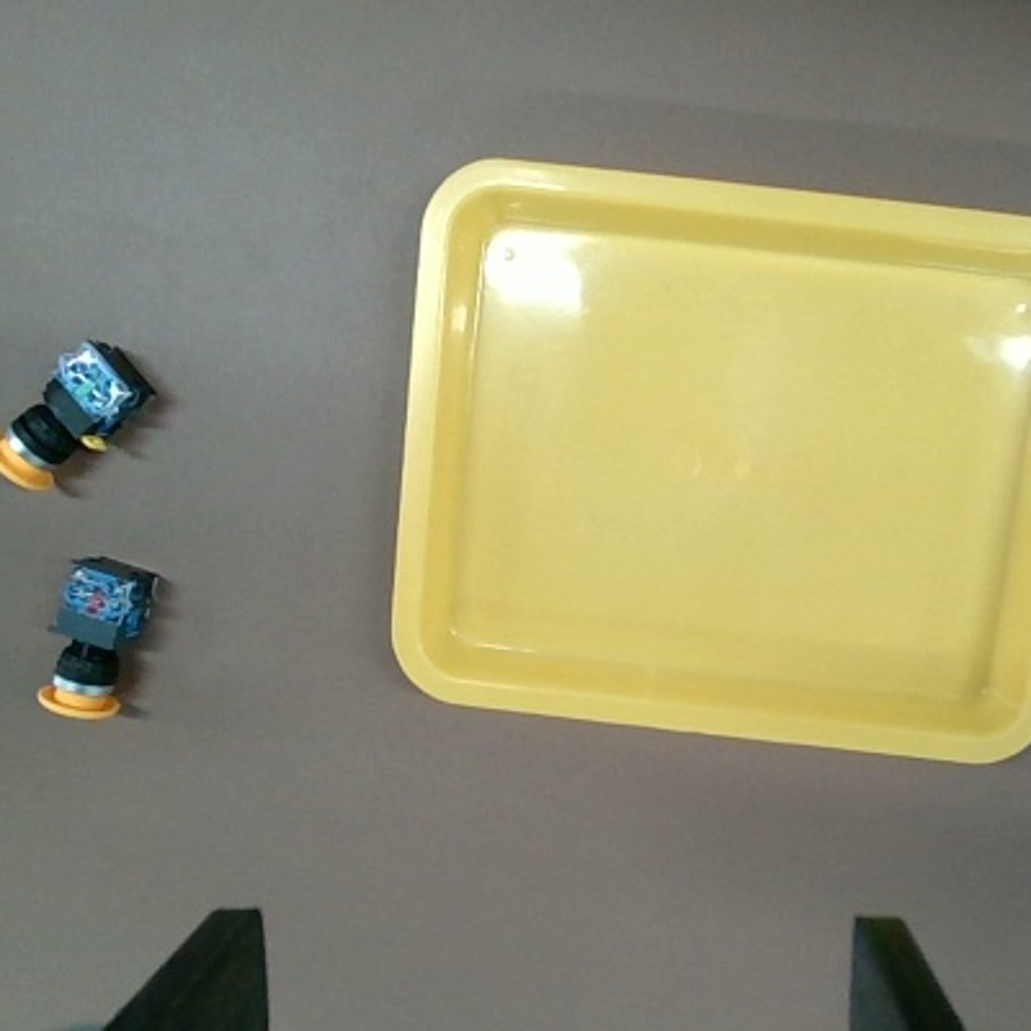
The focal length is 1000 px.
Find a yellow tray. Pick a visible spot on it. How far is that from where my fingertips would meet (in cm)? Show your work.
Where the fingertips would meet: pixel (569, 936), depth ≈ 16.4 cm
Yellow tray: pixel (751, 447), depth ≈ 50.8 cm
Ahead = object depth − fingertip depth = 50.8 − 16.4 = 34.4 cm
Right of the fingertips ≈ 7.0 cm
Down from the fingertips ≈ -12.4 cm
Straight-line distance = √(ahead² + right² + down²) = √(34.4² + 7.0² + (-12.4)²) = 37.2 cm
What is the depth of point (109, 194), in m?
0.502
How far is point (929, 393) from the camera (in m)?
0.501
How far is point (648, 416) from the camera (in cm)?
50.7
